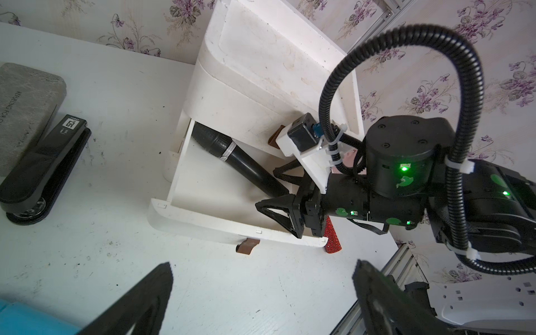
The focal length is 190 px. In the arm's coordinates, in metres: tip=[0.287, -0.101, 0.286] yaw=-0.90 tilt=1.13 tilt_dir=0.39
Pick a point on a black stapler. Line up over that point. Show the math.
Black stapler: at (43, 173)
Going straight down, the gripper lands at: (174, 290)
Error right in the image ≈ -0.189 m
Error up in the image ≈ 0.111 m
Image right, in the arm's axes = (cos(yaw), sin(yaw)) = (cos(-0.90), sin(-0.90)) = (0.622, -0.783)
Image up, in the arm's axes = (-sin(yaw), cos(yaw)) = (0.783, 0.622)
Move = error right * image right + error up * image up = -0.189 * (0.622, -0.783) + 0.111 * (0.783, 0.622) = (-0.031, 0.217) m
Goal = tip + move = (0.287, -0.101) + (-0.031, 0.217) = (0.256, 0.116) m
Distance to move = sqrt((-0.031)^2 + 0.217^2) = 0.219 m
Lined up to begin with (within 0.02 m)? 0.219 >= 0.02, so no
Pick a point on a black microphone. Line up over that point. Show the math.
Black microphone: at (246, 162)
Going straight down, the gripper lands at: (174, 290)
Error right in the image ≈ 0.052 m
Error up in the image ≈ 0.169 m
Image right, in the arm's axes = (cos(yaw), sin(yaw)) = (cos(-0.90), sin(-0.90)) = (0.622, -0.783)
Image up, in the arm's axes = (-sin(yaw), cos(yaw)) = (0.783, 0.622)
Move = error right * image right + error up * image up = 0.052 * (0.622, -0.783) + 0.169 * (0.783, 0.622) = (0.165, 0.064) m
Goal = tip + move = (0.287, -0.101) + (0.165, 0.064) = (0.452, -0.037) m
Distance to move = sqrt(0.165^2 + 0.064^2) = 0.177 m
Lined up to begin with (within 0.02 m)? 0.177 >= 0.02, so no
